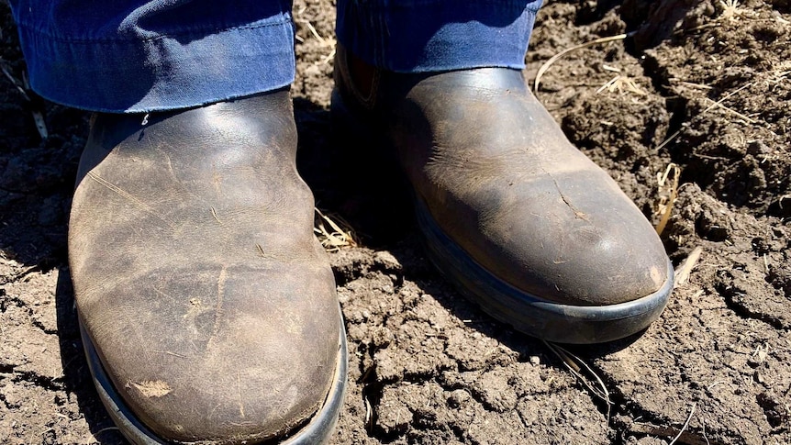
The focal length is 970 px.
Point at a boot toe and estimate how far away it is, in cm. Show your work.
Location: (218, 353)
Edges: (94, 346), (336, 357)
Size in the image = √((336 - 94)² + (357 - 346)²) = 242 px
Real size ≈ 10.3 cm
Depth = focal length · real size / size in the image = 970 · 10.3 / 242 = 41.3 cm
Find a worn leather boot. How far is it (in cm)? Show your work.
Location: (511, 202)
Edges: (340, 48), (646, 326)
Size in the image = √((646 - 340)² + (326 - 48)²) = 413 px
Real size ≈ 20.8 cm
Depth = focal length · real size / size in the image = 970 · 20.8 / 413 = 48.9 cm
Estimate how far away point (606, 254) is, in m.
0.461
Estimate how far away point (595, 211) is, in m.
0.476
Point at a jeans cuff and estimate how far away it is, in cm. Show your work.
Location: (161, 66)
Edges: (28, 74), (293, 61)
Size in the image = √((293 - 28)² + (74 - 61)²) = 265 px
Real size ≈ 12.1 cm
Depth = focal length · real size / size in the image = 970 · 12.1 / 265 = 44.3 cm
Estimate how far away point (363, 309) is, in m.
0.502
